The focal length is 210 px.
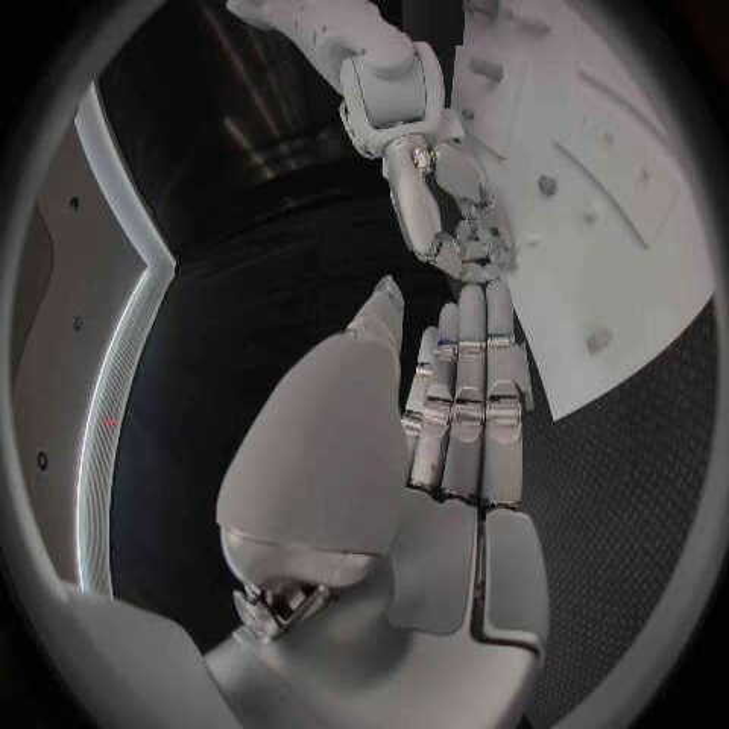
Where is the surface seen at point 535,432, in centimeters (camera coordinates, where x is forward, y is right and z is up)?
(21.2, 21.5, -7.0)

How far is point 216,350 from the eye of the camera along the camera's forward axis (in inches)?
34.37

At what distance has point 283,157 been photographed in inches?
46.51

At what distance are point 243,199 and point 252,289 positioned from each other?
0.813m

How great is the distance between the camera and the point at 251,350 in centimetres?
87.3

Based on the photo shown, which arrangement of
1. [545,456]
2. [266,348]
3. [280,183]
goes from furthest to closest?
[280,183]
[266,348]
[545,456]

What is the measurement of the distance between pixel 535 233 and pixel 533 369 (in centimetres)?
13.2

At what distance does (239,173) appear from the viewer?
1145mm

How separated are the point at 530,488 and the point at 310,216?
1877mm

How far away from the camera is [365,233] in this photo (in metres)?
1.362

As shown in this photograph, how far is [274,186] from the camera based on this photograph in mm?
1319

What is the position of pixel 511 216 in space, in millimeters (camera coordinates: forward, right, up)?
(203, 183, 152)

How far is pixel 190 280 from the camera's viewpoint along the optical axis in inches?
47.49

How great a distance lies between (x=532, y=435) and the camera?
0.708 ft

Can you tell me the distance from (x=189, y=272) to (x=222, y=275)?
48.4 cm

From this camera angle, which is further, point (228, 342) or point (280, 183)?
point (280, 183)

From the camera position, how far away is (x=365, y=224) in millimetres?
1438

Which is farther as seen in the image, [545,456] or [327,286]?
[327,286]

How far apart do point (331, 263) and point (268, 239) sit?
657 mm

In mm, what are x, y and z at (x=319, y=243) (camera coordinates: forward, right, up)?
(1304, -334, 661)

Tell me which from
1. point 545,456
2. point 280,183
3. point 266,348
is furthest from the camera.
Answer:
point 280,183

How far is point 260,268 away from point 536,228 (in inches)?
55.72

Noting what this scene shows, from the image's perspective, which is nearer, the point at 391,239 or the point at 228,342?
the point at 228,342
